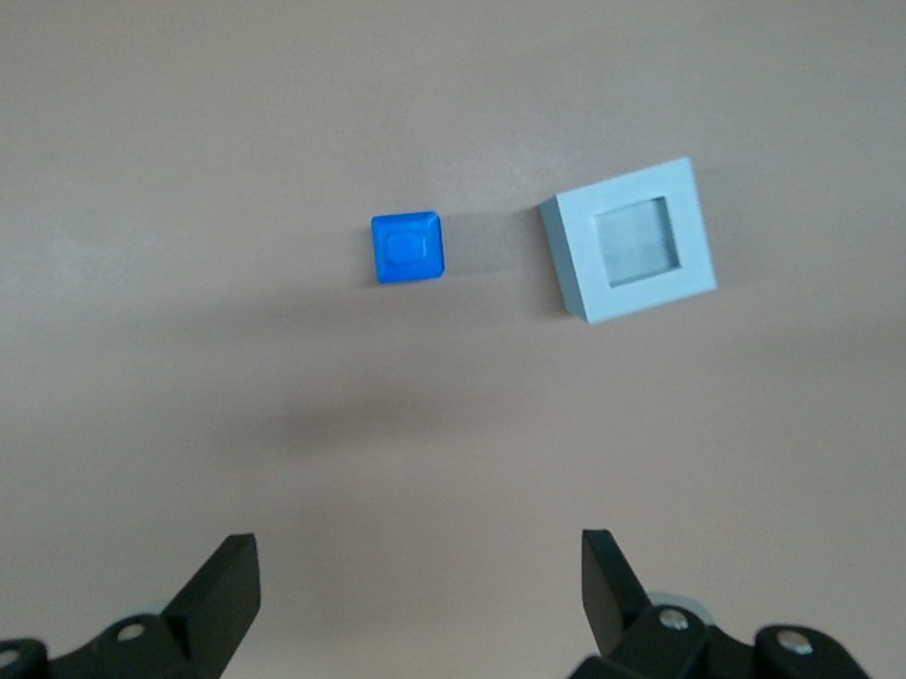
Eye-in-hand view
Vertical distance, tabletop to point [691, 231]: 77 mm.
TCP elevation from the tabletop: 298 mm.
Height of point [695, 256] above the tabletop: 77 mm.
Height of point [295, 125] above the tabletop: 0 mm.
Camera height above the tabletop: 443 mm.
